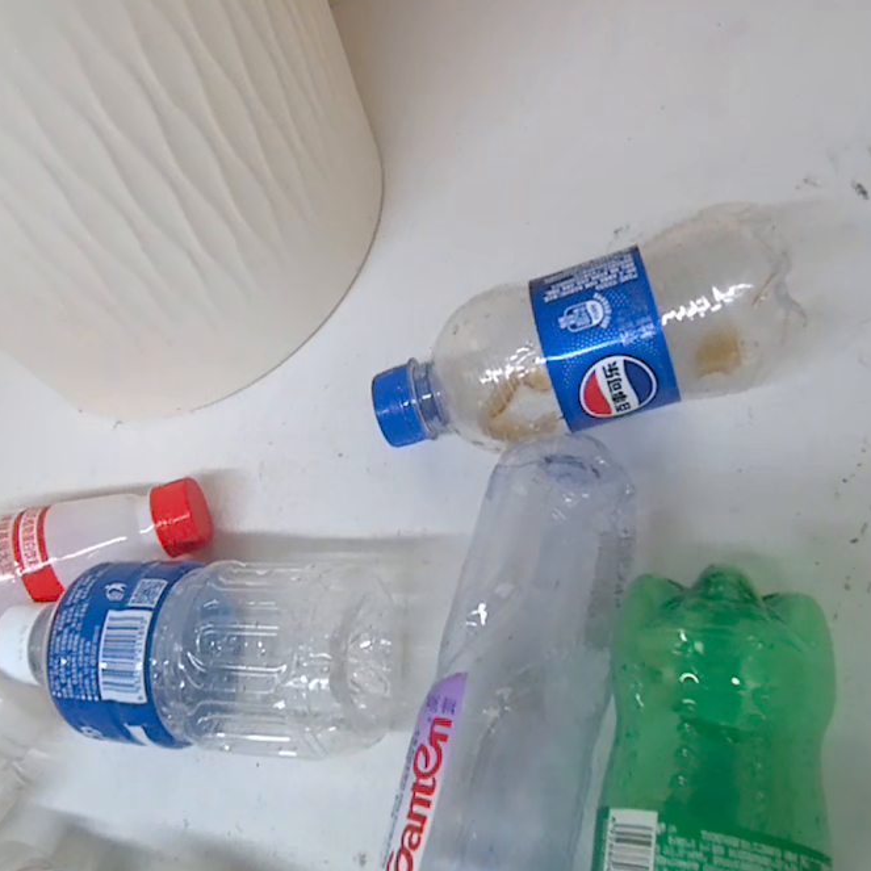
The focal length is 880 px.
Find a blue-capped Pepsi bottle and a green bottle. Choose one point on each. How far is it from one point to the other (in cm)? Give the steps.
Blue-capped Pepsi bottle: pixel (658, 322), depth ≈ 30.3 cm
Green bottle: pixel (711, 842), depth ≈ 22.0 cm
Gap in the image plane ≈ 13.2 cm
Depth gap = 30.3 - 22.0 = 8.3 cm
Straight-line distance = sqrt(gap in the image plane^2 + depth gap^2) = sqrt(13.2^2 + 8.3^2) = 15.6 cm
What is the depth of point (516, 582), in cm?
28.1
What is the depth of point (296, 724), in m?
0.292
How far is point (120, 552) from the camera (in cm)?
37.4
